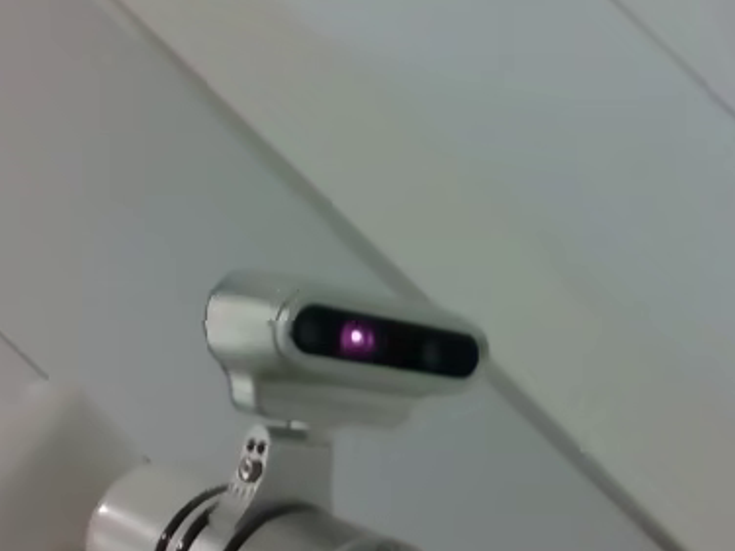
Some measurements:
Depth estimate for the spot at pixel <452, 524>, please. about 136 cm
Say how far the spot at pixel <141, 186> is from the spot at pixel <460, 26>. about 67 cm
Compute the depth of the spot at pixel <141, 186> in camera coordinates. about 138 cm
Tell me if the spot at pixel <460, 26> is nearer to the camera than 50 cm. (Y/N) N
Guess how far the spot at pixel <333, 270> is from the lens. about 137 cm
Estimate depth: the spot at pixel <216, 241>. about 137 cm
